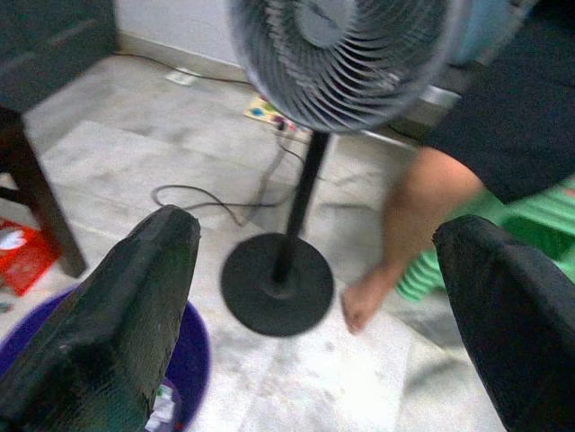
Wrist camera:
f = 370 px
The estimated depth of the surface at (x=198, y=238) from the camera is 105 mm.
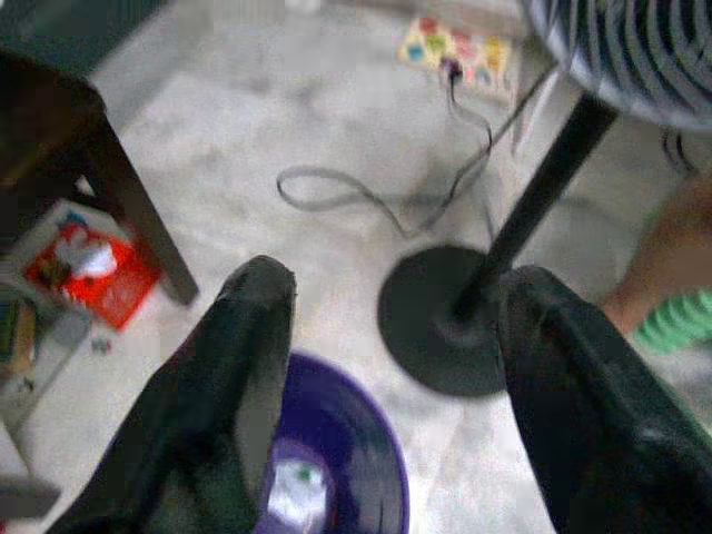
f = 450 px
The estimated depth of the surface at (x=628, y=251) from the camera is 901 mm.
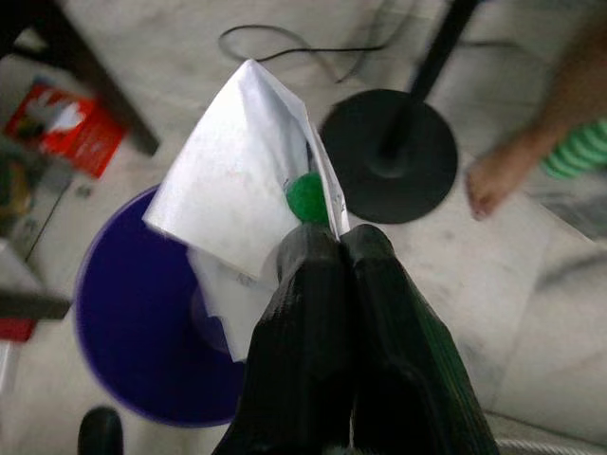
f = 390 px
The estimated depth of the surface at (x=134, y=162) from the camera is 787 mm.
